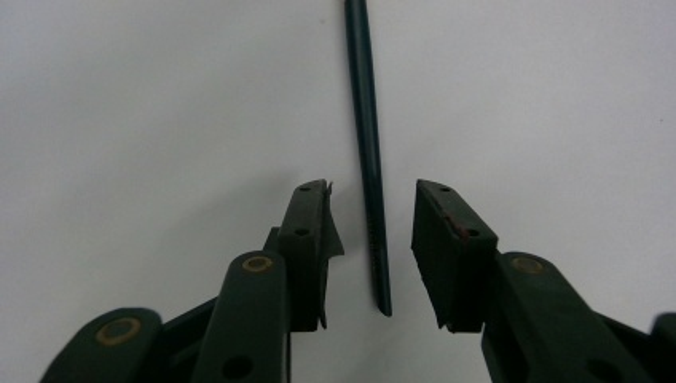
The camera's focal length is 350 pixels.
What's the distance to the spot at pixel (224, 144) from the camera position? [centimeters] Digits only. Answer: 11.8
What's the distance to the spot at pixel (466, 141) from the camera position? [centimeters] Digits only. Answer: 12.6
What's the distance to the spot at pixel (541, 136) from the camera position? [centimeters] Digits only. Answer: 12.9
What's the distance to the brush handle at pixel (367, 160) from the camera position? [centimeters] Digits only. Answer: 12.0
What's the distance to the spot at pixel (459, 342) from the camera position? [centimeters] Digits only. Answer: 13.2
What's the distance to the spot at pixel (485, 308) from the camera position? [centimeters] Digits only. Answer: 7.4
